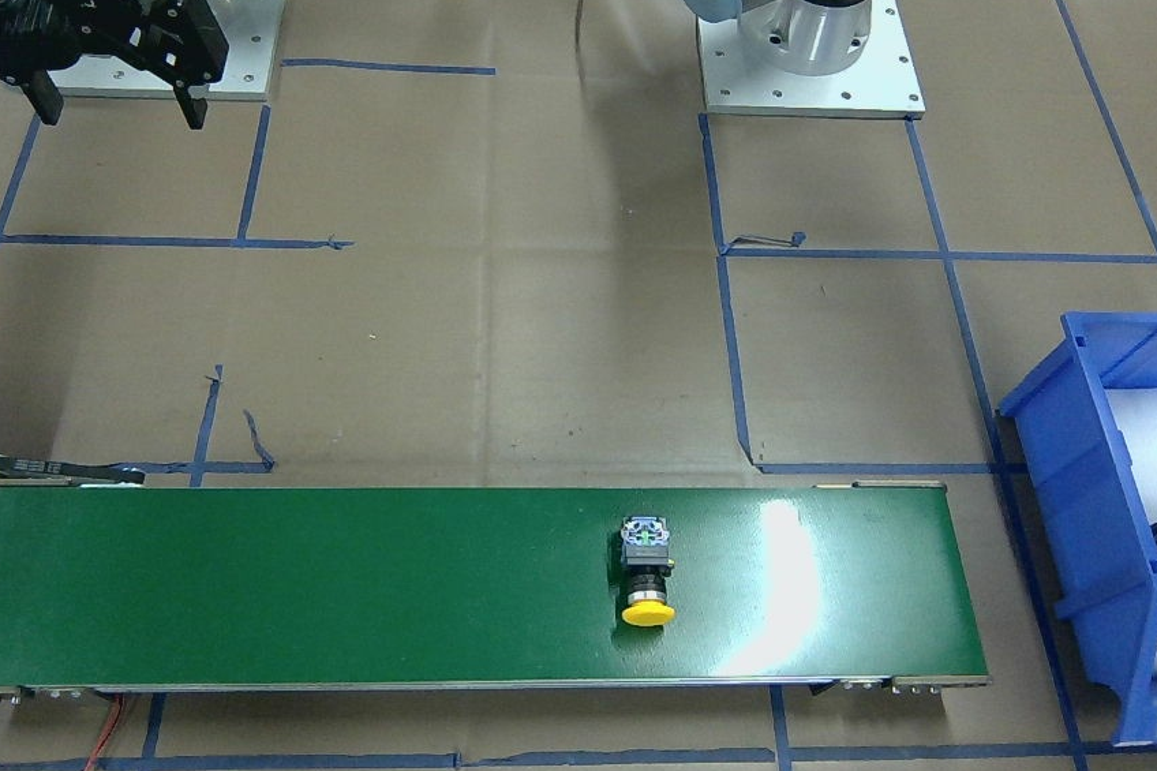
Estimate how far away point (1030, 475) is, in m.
0.87
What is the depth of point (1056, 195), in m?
1.04
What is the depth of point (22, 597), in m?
0.71
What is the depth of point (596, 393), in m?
0.90
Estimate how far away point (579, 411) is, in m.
0.89
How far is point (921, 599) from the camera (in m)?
0.74
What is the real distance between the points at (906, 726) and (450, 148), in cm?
70.4
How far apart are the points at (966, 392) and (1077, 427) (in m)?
0.12
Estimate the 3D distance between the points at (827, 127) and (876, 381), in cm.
32.7
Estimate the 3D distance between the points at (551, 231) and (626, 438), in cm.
24.3
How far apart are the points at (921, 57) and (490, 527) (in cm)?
78.4
